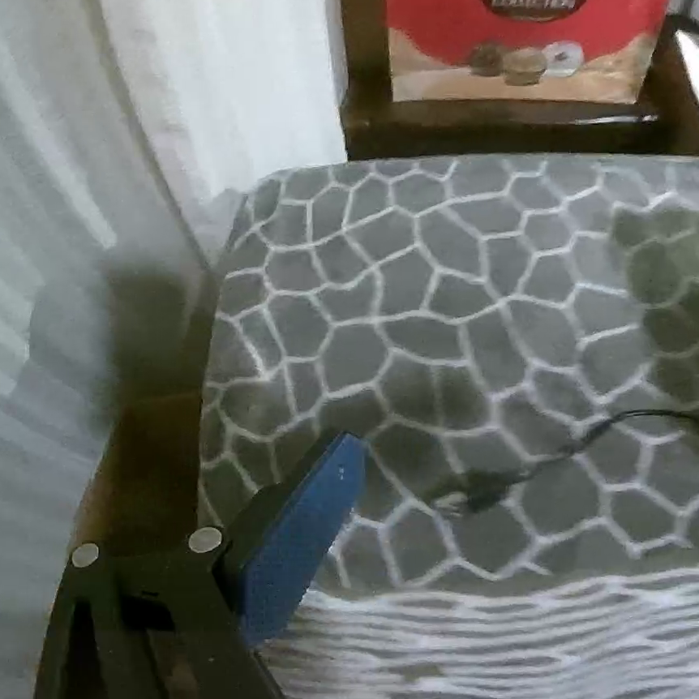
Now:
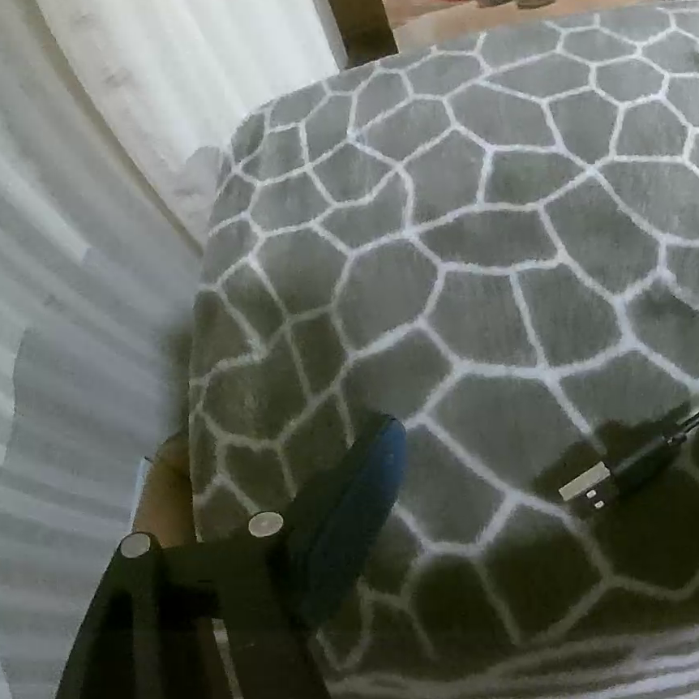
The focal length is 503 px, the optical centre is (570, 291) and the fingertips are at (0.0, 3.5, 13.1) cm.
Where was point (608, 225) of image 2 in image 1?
[501, 345]
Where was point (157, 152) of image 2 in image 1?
[192, 190]
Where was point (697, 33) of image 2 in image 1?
[615, 194]
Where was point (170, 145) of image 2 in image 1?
[202, 184]
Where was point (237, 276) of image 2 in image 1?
[251, 317]
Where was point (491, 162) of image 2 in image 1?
[436, 280]
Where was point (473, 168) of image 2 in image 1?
[423, 281]
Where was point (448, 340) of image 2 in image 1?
[387, 399]
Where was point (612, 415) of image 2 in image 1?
[474, 465]
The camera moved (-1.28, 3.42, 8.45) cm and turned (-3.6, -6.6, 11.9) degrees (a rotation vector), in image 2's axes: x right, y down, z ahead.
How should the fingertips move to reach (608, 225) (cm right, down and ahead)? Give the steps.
In image 1: (501, 345)
Lens distortion: small
Without the rotation = (501, 345) rotated by (3.6, 6.6, -11.9) degrees = (568, 320)
Shift in y = 320 − 225 = 95 px
Pixels from centre = 320 − 291 = 29 px
Depth = (focal length × move down − pixels from centre × move ahead) ÷ shift = (503 × 3.42 − 29 × 8.45) ÷ 95 = (1720.26 − 245.05) ÷ 95 = 1475.21 ÷ 95 = 15.5 cm
Right of the camera = (x − centre x) × depth ÷ focal length = (608 − 570) × 15.5 ÷ 503 = 1.2 cm
Down from the camera = (y − centre y) × depth ÷ focal length = (225 − 291) × 15.5 ÷ 503 = -2.0 cm
From the fingertips = (right, down, depth) − fingertips = (1.2, -2.0, 15.5) − (0.0, 3.5, 13.1) = (1.2, -5.5, 2.4) cm
If I closed now, would that point be between the fingertips? no
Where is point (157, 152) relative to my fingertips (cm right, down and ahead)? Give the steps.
In image 1: (192, 190)
Lens distortion: too large to triangulate
Depth by eye ≈ 17.2 cm
Right of the camera ≈ -19.7 cm
Down from the camera ≈ -6.7 cm
From the fingertips = (right, down, depth) − fingertips = (-19.7, -6.7, 17.2) − (0.0, 3.5, 13.1) = (-19.7, -10.2, 4.1) cm
If I closed now, would that point be between the fingertips? no
